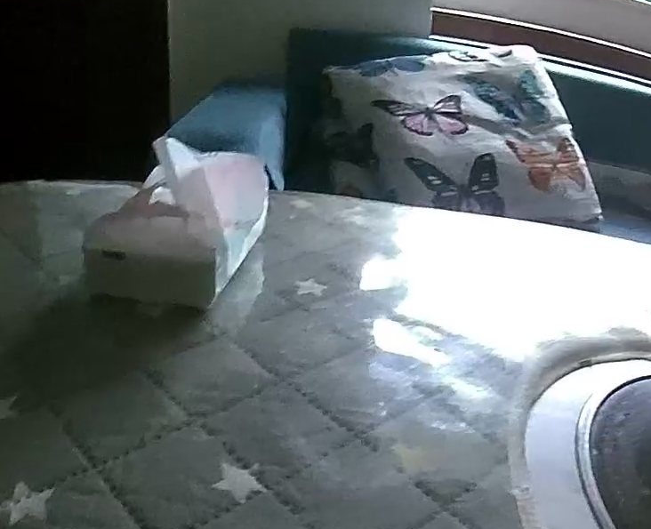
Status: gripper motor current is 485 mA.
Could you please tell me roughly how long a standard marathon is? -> About 42.2 kilometres
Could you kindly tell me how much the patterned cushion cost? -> Sorry, the photo can't show that.
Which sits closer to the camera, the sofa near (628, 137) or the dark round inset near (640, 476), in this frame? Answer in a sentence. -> From the camera's viewpoint, the closer of the sofa near (628, 137) and the dark round inset near (640, 476) is the dark round inset.
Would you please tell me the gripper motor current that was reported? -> The reported gripper motor current is 485 mA.
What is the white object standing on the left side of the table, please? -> A pack of tissues
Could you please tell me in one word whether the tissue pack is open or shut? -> Open
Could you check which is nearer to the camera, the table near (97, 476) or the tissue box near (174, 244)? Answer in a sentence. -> For the table near (97, 476) versus the tissue box near (174, 244), closer to the camera is the table.
